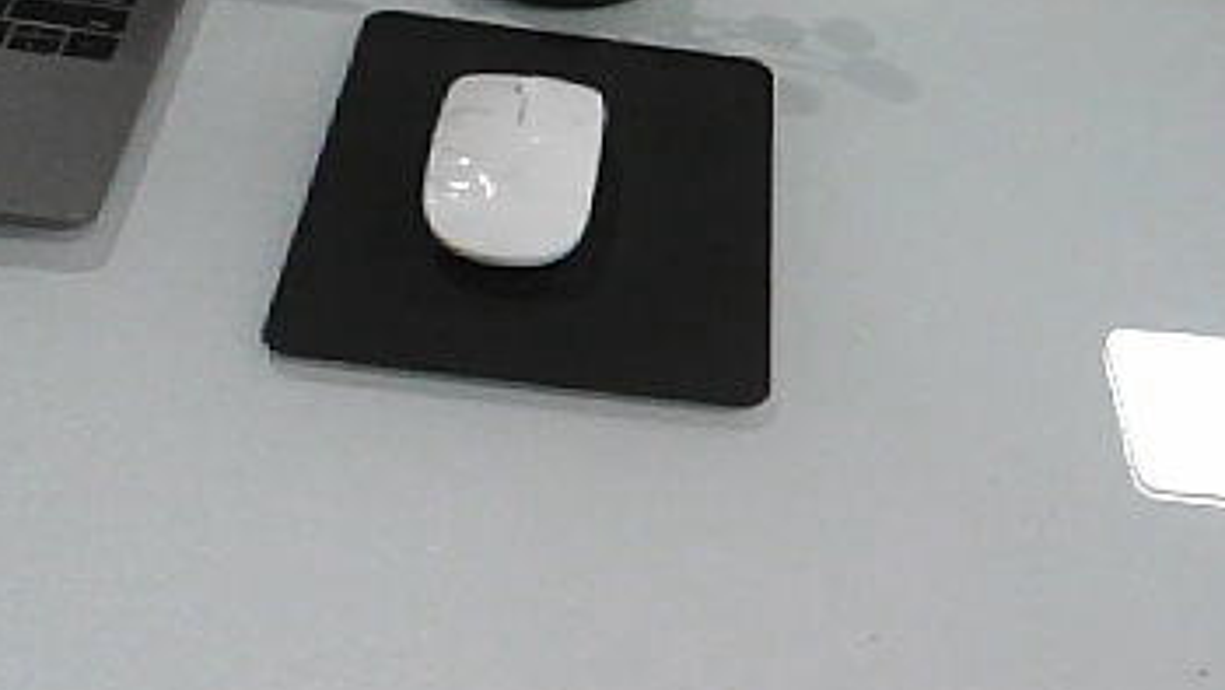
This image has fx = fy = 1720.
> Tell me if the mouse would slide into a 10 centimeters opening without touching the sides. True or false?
True.
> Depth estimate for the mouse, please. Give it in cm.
58.7
